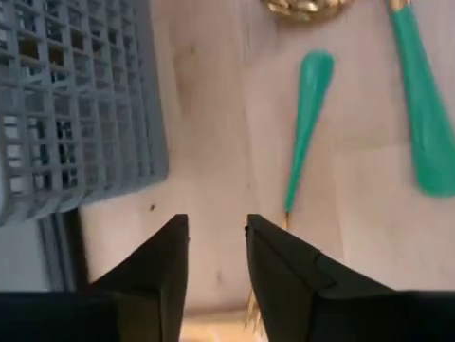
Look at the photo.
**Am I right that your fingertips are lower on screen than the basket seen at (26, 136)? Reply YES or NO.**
YES

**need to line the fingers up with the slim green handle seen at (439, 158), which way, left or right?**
right

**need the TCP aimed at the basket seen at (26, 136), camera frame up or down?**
up

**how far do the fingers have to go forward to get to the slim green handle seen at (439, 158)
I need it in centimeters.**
5.7 centimetres

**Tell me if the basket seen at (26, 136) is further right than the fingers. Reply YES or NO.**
NO

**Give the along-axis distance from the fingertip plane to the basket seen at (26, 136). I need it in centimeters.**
3.4 centimetres

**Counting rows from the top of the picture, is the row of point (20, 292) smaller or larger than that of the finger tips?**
larger

